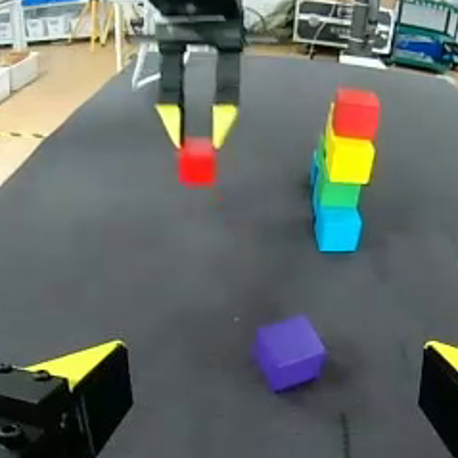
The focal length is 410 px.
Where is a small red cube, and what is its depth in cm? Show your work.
Pixel: (198, 158)
Edge pixels: (197, 138), (197, 186)
Apparent size = 186 - 138 = 48 px
True size ≈ 4.1 cm
Depth = focal length · true size / apparent size = 410 · 4.1 / 48 = 35.0 cm
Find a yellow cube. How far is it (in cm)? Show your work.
Pixel: (347, 154)
Edge pixels: (325, 149), (373, 153)
Apparent size = √((373 - 325)² + (153 - 149)²) = 48 px
True size ≈ 3.6 cm
Depth = focal length · true size / apparent size = 410 · 3.6 / 48 = 30.8 cm
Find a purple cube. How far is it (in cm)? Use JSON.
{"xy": [288, 349], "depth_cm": 21.1}
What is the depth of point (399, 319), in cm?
27.3
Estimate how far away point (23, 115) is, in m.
2.344
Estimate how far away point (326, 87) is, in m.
0.676
